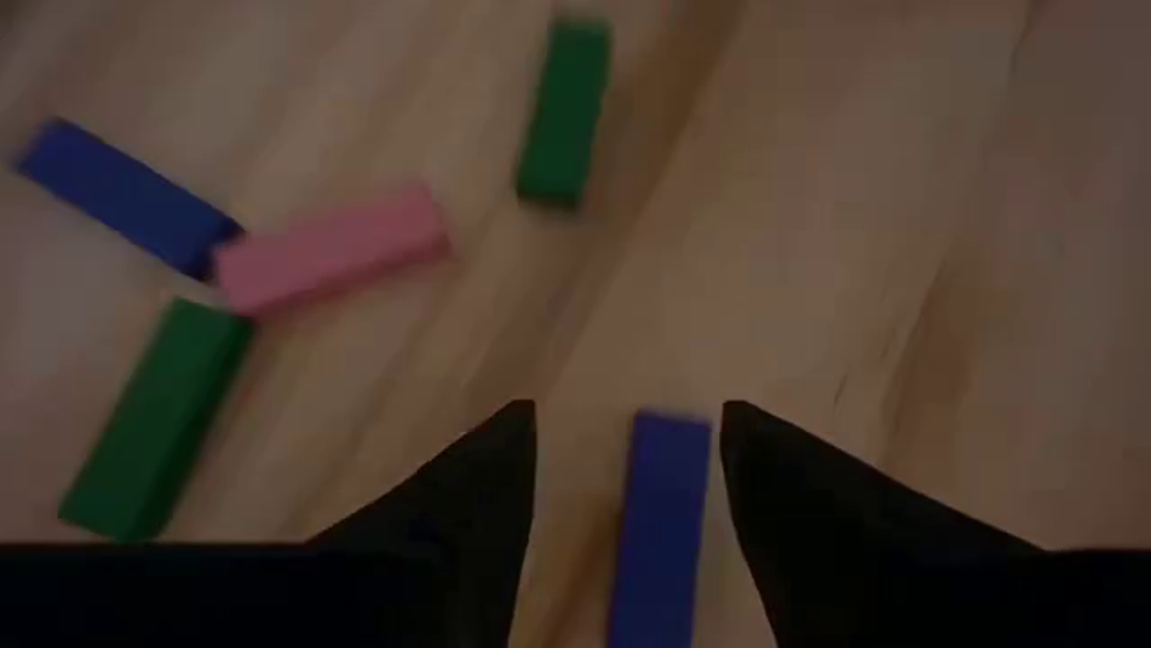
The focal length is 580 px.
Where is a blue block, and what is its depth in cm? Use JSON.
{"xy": [78, 168], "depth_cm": 19.9}
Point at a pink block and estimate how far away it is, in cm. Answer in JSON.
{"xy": [277, 269], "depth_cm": 19.4}
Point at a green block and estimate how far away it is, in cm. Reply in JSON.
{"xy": [121, 497], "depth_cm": 17.5}
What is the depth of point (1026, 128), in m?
0.23
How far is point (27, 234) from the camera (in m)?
0.21
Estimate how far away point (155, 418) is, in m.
0.18
